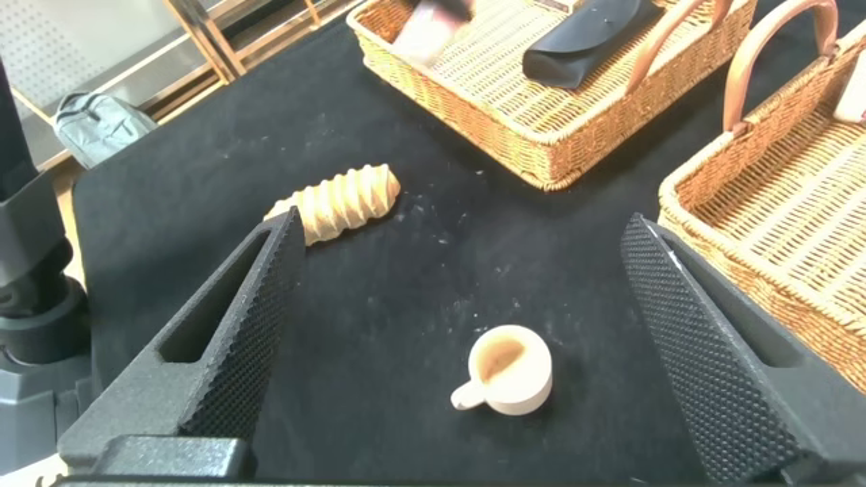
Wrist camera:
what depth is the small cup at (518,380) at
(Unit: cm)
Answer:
29.4
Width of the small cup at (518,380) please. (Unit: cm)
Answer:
5.7
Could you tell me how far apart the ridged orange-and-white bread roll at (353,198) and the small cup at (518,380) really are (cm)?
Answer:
24.5
